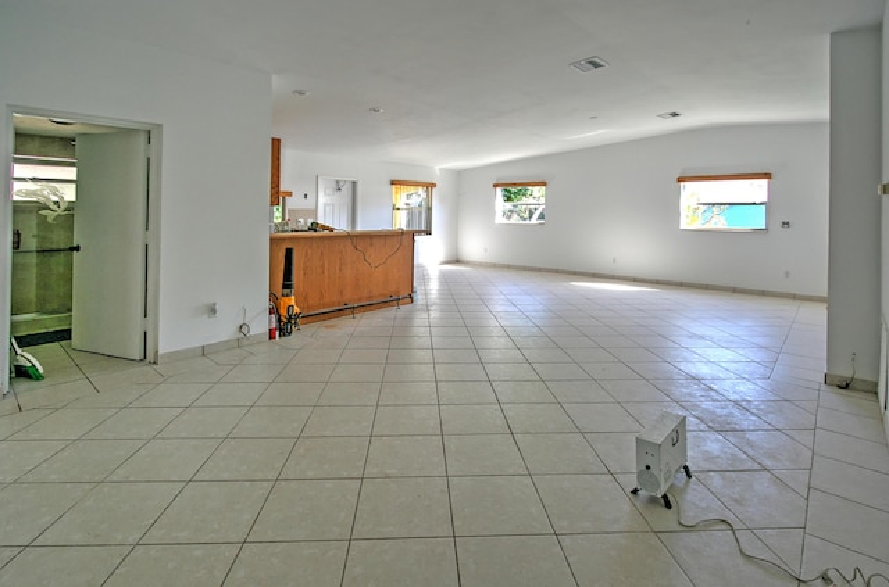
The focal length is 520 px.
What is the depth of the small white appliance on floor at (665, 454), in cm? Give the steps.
Endpoints: (674, 412), (666, 508)
True size ~ 38.1 cm
Apparent size = sqrt((674 - 666)**2 + (508 - 412)**2) = 96 px
Distance from the camera = focal length * true size / apparent size = 520 * 38.1 / 96 = 206.4 cm
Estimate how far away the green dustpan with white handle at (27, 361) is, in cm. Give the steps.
Endpoints: (13, 336), (13, 377)
True size ~ 27.4 cm
Apparent size = 377 - 336 = 41 px
Distance from the camera = focal length * true size / apparent size = 520 * 27.4 / 41 = 347.5 cm
